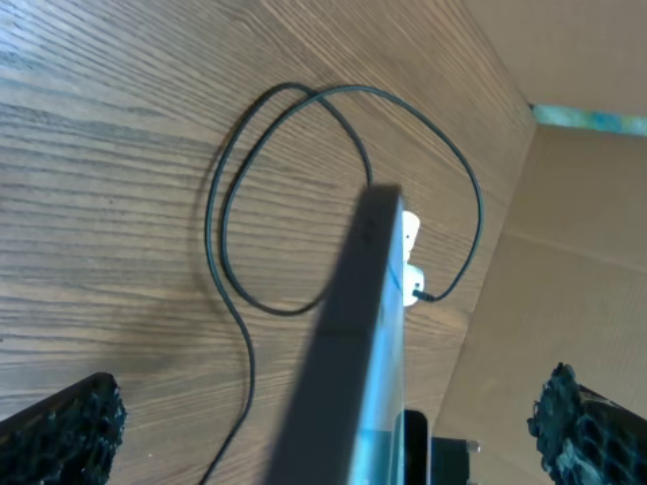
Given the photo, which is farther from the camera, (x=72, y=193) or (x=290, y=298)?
(x=290, y=298)

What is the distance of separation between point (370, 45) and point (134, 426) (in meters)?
0.39

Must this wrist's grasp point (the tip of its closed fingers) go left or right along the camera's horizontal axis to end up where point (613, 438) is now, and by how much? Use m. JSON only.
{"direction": "right", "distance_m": 0.046}

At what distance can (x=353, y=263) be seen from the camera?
0.07 meters

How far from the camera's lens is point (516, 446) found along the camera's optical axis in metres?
0.76

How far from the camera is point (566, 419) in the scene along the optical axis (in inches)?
3.33

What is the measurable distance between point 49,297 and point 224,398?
0.19 meters

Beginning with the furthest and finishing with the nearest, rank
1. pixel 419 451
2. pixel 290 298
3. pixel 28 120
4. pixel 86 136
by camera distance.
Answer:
pixel 290 298
pixel 86 136
pixel 28 120
pixel 419 451

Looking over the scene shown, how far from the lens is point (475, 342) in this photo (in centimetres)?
83.1

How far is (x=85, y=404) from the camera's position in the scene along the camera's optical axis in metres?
0.08

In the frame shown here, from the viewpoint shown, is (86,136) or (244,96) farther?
(244,96)

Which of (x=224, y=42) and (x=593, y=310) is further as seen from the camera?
(x=593, y=310)

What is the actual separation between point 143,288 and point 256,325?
0.12 m

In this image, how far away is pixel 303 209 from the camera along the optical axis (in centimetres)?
41.3

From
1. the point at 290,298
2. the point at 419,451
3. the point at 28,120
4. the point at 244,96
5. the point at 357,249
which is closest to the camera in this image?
the point at 357,249

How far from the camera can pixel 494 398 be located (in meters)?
0.80

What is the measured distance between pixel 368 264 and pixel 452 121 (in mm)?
556

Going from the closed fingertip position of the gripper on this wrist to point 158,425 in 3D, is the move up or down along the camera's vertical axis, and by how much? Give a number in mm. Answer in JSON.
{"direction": "down", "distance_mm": 115}

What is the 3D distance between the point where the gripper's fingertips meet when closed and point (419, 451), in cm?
12.5

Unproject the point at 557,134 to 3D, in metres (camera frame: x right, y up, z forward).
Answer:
(0.430, 0.200, 0.787)

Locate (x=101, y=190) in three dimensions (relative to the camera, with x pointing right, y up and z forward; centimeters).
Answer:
(-13.8, 3.2, 27.6)

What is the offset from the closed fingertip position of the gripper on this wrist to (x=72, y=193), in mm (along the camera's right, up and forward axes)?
(-152, 63, 170)

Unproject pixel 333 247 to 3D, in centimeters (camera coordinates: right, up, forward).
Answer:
(1.1, -0.5, 46.1)

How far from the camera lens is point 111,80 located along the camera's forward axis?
0.862ft

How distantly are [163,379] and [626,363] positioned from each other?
0.69 m

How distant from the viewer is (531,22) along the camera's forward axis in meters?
0.51

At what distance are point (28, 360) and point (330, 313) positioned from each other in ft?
0.95
